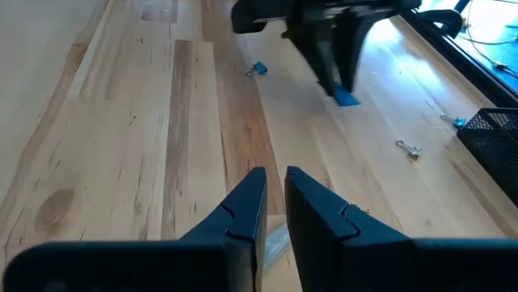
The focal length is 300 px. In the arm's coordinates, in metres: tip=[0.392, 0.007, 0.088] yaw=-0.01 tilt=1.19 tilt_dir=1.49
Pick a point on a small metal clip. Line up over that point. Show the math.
Small metal clip: at (409, 150)
Where the gripper would land: (239, 281)
Offset right in the image ≈ 0.163 m
Offset up in the image ≈ 0.130 m
Image right, in the arm's axes = (cos(yaw), sin(yaw)) = (cos(-0.01), sin(-0.01)) = (1.000, -0.010)
Image up, in the arm's axes = (-sin(yaw), cos(yaw)) = (0.010, 1.000)
Move = offset right × image right + offset up × image up = 0.163 × (1.000, -0.010) + 0.130 × (0.010, 1.000) = (0.164, 0.128) m
New position = tip + move = (0.392, 0.007) + (0.164, 0.128) = (0.556, 0.135) m
Distance to move = √(0.164² + 0.128²) = 0.208 m
Lined up to begin with (within 0.02 m)? 0.208 ≥ 0.02, so no
